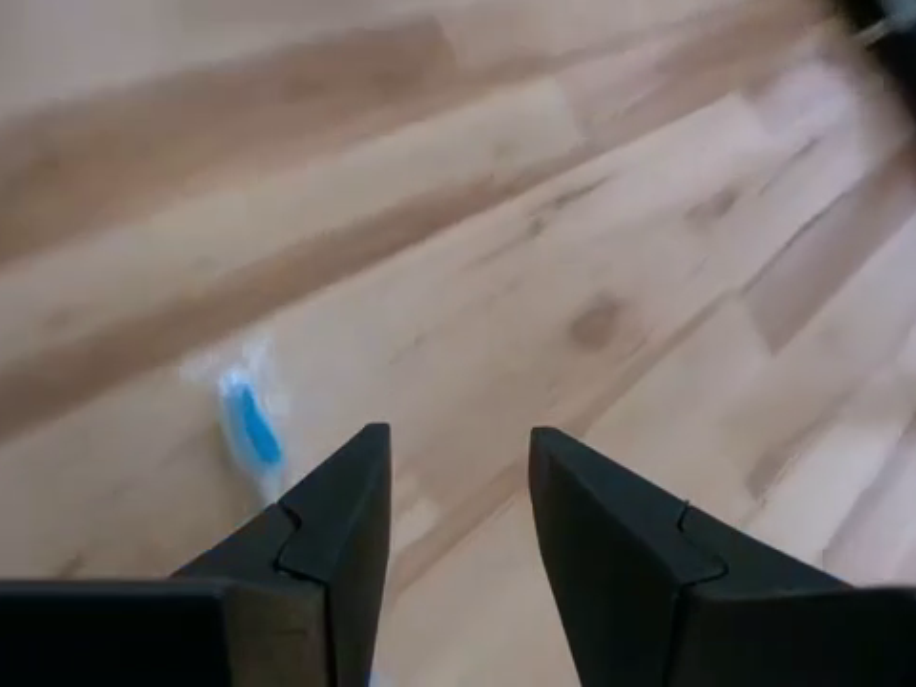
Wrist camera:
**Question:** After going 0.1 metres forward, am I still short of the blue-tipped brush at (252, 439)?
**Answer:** No

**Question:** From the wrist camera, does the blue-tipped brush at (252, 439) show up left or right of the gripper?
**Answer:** left

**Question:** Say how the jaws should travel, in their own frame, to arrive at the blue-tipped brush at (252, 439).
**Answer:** Left: 0.051 metres / down: 0.028 metres / forward: 0.058 metres

